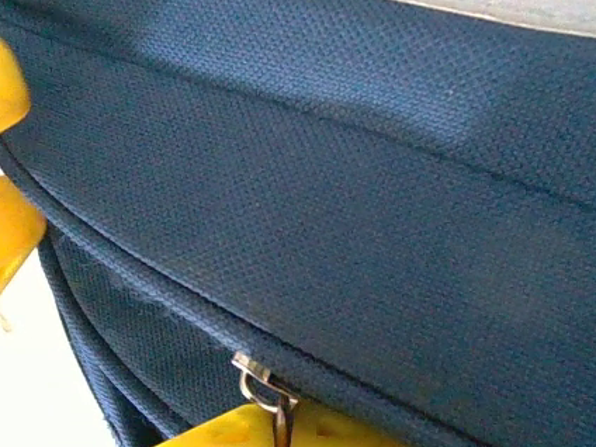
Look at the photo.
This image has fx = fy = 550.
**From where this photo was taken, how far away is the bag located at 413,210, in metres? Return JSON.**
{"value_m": 0.080}

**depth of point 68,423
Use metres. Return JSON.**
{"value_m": 0.245}

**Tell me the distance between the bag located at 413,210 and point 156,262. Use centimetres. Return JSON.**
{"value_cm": 4.2}

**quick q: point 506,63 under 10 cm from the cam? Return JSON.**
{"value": true}

